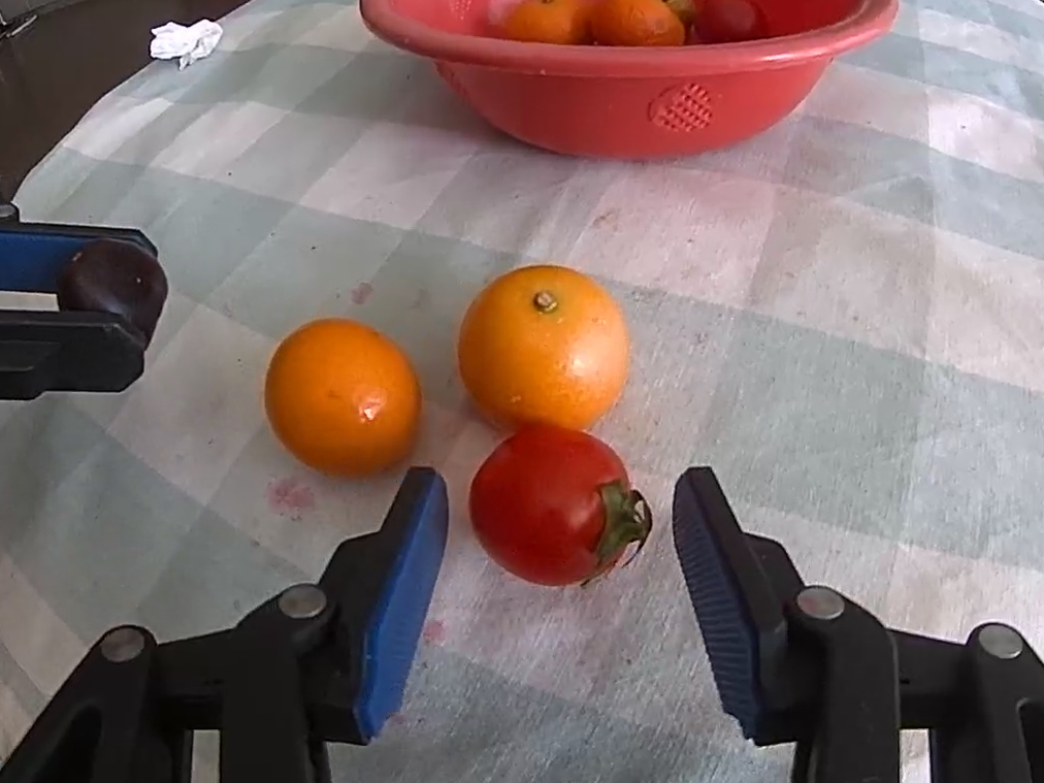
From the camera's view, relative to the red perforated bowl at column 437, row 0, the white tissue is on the left.
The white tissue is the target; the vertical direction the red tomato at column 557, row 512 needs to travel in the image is up.
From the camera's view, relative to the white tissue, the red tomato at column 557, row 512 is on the right.
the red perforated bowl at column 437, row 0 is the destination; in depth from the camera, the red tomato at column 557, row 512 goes farther
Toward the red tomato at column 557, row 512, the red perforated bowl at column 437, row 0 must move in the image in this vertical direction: down.
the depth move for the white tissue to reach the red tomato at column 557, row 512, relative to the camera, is closer
